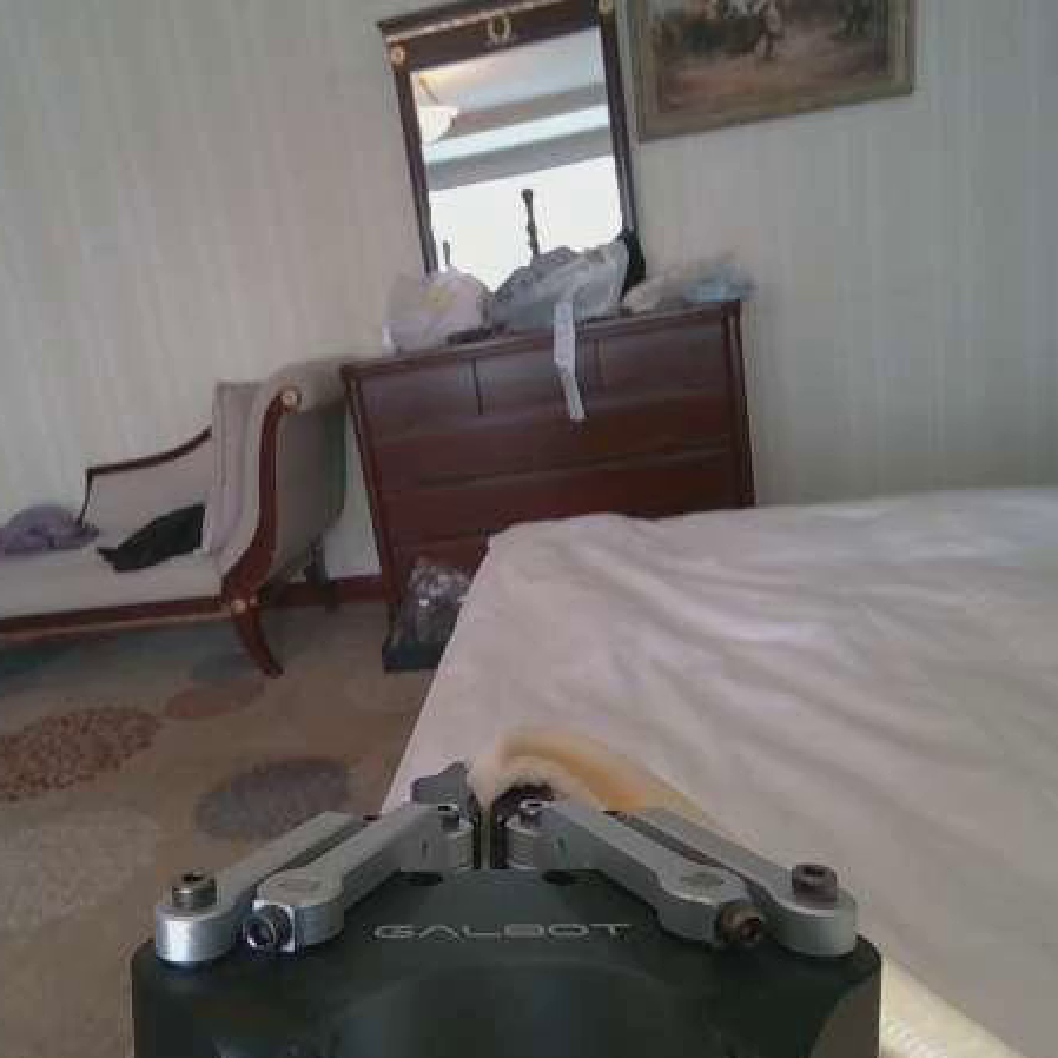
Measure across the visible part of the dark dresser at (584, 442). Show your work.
Actual span ≈ 114.8 cm
Opposite edges: (367, 485), (746, 411)
Span in the image = √((746 − 367)² + (485 − 411)²) = 386 px
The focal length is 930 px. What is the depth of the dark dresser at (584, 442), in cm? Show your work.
Depth = focal length × actual span / span in the image = 930 × 114.8 / 386 = 276.6 cm
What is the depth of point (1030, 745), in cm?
60.1
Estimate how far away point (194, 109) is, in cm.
316.6
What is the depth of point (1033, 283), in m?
2.869
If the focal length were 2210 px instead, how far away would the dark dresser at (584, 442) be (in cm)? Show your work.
Depth = focal length × actual span / span in the image = 2210 × 114.8 / 386 = 657.3 cm
